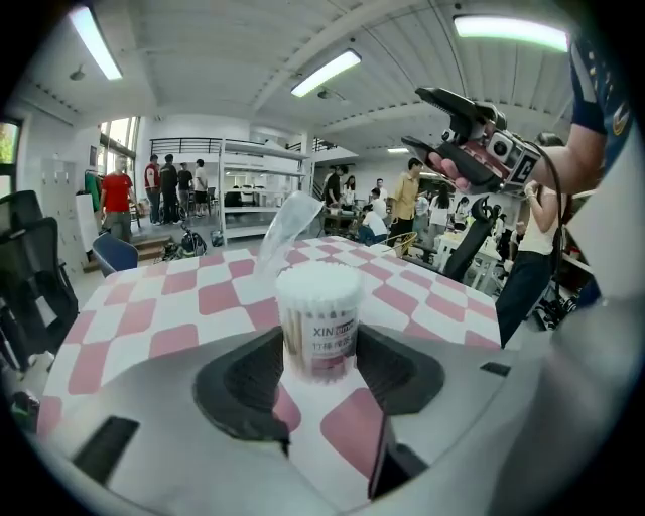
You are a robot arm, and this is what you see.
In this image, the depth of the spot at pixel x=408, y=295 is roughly twenty-eight centimetres.
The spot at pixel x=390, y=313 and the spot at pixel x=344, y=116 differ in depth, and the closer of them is the spot at pixel x=390, y=313.
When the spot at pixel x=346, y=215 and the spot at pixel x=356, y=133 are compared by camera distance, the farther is the spot at pixel x=356, y=133.
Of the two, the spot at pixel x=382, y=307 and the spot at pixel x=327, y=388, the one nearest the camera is the spot at pixel x=327, y=388.
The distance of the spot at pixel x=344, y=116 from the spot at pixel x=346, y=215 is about two hundred forty-five centimetres.
